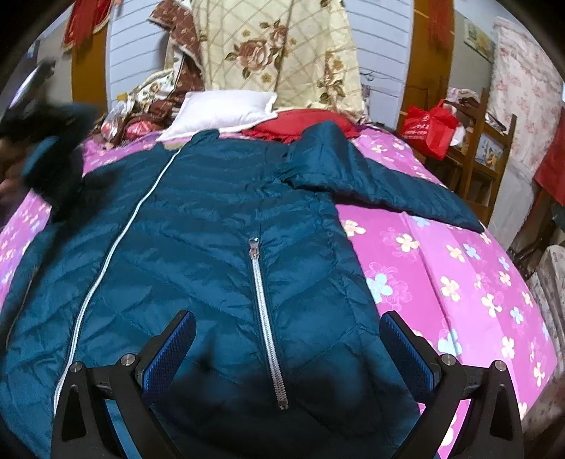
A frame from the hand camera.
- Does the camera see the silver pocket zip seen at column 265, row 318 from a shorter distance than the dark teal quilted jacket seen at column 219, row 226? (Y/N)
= Y.
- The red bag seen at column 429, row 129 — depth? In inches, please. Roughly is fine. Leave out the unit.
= 31
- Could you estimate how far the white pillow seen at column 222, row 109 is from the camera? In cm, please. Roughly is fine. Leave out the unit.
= 65
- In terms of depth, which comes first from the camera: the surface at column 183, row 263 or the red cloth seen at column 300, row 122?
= surface at column 183, row 263
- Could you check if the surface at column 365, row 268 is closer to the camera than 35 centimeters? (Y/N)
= Y.
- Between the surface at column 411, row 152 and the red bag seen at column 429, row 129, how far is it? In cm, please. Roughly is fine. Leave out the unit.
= 39
